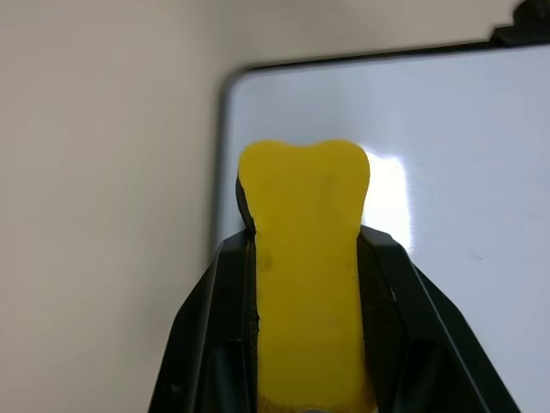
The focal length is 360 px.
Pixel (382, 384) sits 70 mm from the camera.
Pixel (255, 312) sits 75 mm from the camera.
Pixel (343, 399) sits 75 mm from the camera.
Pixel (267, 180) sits 96 mm from the camera.
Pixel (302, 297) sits 82 mm from the camera.
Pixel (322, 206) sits 91 mm from the camera.
